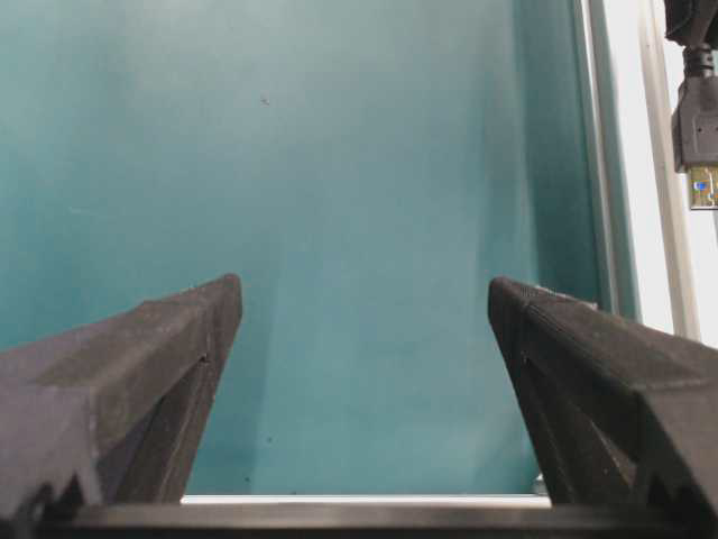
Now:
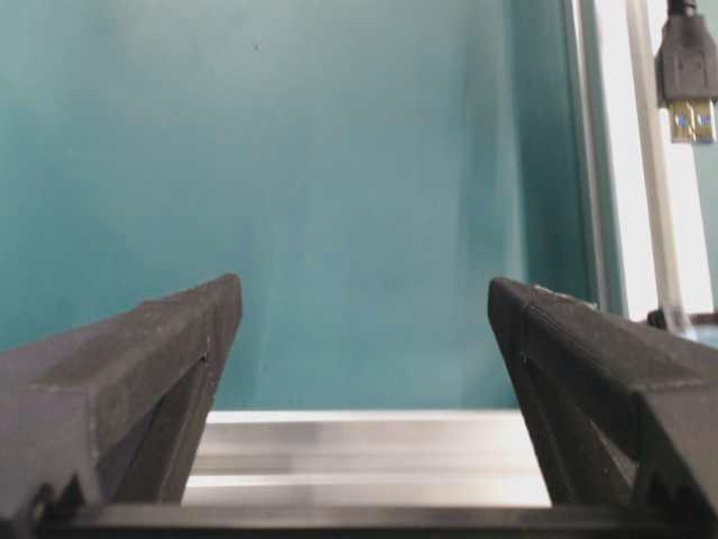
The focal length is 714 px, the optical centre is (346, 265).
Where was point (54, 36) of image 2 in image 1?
[59, 88]
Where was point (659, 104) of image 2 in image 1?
[677, 168]
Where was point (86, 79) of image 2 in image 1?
[91, 132]
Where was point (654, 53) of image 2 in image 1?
[671, 115]
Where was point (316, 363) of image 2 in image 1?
[324, 431]
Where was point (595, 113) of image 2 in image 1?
[612, 174]
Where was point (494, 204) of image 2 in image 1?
[507, 266]
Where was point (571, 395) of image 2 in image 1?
on the gripper
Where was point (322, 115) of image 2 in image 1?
[332, 171]
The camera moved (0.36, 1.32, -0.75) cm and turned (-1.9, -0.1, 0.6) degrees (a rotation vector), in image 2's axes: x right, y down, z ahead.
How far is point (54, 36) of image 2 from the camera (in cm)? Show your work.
Same point in image 1: (59, 88)
Lens distortion: small
With the camera's turn undone = (59, 88) rotated by (1.9, 0.1, -0.6) degrees = (56, 66)
Disparity in y = 66 - 36 = 30 px
Pixels from centre = 66 - 265 = -199 px
Depth = (focal length · move down - pixels from centre · move ahead) / disparity = (714 · 1.32 - (-199) · (-0.75)) / 30 = (942.48 - 149.25) / 30 = 793.23 / 30 = 26.4 cm
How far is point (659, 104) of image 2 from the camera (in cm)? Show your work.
Same point in image 1: (677, 168)
Lens distortion: small
With the camera's turn undone = (677, 168) rotated by (1.9, 0.1, -0.6) degrees = (679, 140)
Disparity in y = 140 - 104 = 36 px
Pixels from centre = 140 - 265 = -125 px
Depth = (focal length · move down - pixels from centre · move ahead) / disparity = (714 · 1.32 - (-125) · (-0.75)) / 36 = (942.48 - 93.75) / 36 = 848.73 / 36 = 23.6 cm
